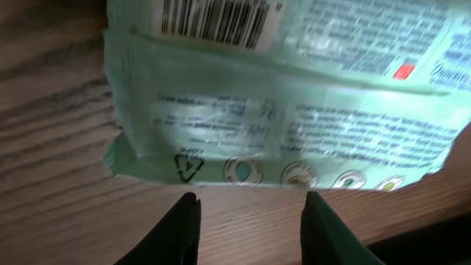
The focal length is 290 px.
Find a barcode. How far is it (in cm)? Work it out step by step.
Location: (215, 13)
Edge pixels: (156, 3), (277, 21)
Span in the image = sqrt((277 - 156)^2 + (21 - 3)^2) = 122 px
Real span: about 2.7 cm
Depth = focal length * real span / span in the image = 290 * 2.7 / 122 = 6.4 cm
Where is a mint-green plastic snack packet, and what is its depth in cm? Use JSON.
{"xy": [304, 77], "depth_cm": 7.7}
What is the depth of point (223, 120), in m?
0.079
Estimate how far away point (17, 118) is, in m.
0.087
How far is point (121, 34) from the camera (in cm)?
6.8
